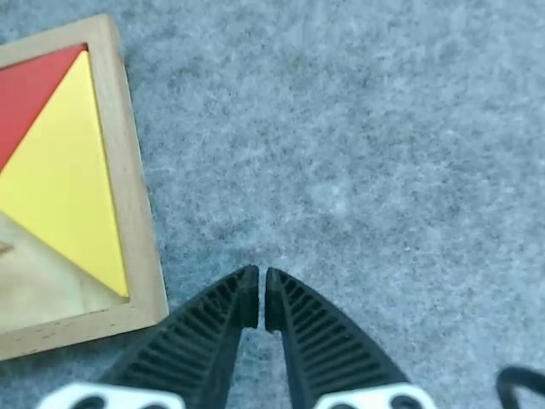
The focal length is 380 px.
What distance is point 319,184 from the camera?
14.1 centimetres

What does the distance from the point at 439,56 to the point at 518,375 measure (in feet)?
0.373

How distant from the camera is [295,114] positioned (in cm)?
14.6

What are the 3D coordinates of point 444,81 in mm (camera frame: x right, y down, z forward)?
(59, -45, 142)

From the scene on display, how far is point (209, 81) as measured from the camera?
0.152m

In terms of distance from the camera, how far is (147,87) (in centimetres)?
15.4

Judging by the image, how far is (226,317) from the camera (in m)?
0.101

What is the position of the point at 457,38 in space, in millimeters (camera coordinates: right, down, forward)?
(65, -62, 143)

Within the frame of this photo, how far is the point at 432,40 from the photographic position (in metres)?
0.144

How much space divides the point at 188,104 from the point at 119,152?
0.032 meters

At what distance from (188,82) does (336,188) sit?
0.072 meters

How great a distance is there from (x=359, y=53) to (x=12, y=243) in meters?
0.148

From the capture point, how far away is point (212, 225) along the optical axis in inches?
5.65

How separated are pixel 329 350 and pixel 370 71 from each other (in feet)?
0.339

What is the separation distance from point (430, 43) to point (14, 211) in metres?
0.166

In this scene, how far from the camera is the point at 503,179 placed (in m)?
0.135

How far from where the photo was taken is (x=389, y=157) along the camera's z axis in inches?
5.51

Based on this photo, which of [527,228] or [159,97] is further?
[159,97]

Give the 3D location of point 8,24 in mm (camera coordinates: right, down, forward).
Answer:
(-120, -79, 166)
